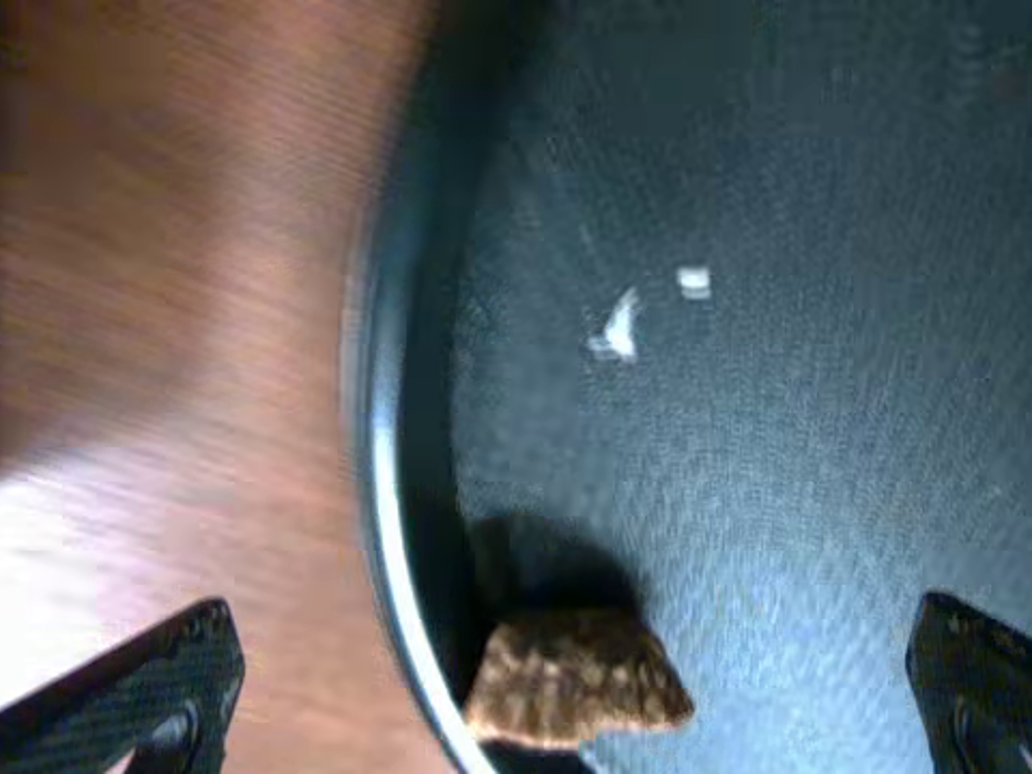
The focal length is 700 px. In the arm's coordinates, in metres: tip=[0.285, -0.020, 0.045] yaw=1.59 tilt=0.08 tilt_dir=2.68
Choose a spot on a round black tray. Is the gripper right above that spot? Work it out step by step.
Round black tray: pixel (390, 431)
Spot straight below the gripper: (567, 457)
Error right in the image ≈ -0.033 m
Error up in the image ≈ 0.011 m
Image right, in the arm's axes = (cos(yaw), sin(yaw)) = (cos(1.59), sin(1.59)) = (-0.019, 1.000)
Image up, in the arm's axes = (-sin(yaw), cos(yaw)) = (-1.000, -0.019)
Move = error right × image right + error up × image up = -0.033 × (-0.019, 1.000) + 0.011 × (-1.000, -0.019) = (-0.010, -0.033) m
Goal = tip + move = (0.285, -0.020) + (-0.010, -0.033) = (0.275, -0.053) m
Length of the move = √((-0.010)² + (-0.033)²) = 0.034 m
Lined up (within 0.02 m)? 0.034 ≥ 0.02, so no
